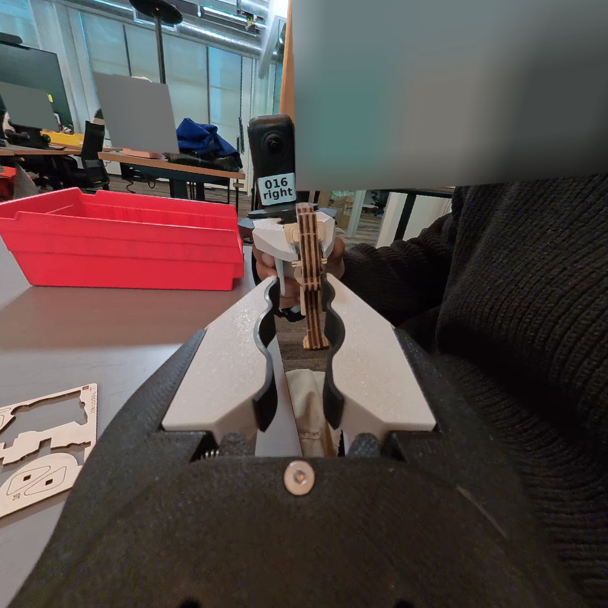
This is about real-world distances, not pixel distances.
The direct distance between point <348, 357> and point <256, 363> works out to 30 mm.
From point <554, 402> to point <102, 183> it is 4445 mm.
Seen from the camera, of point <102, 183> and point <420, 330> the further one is point <102, 183>.
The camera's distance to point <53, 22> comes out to 4300 mm.
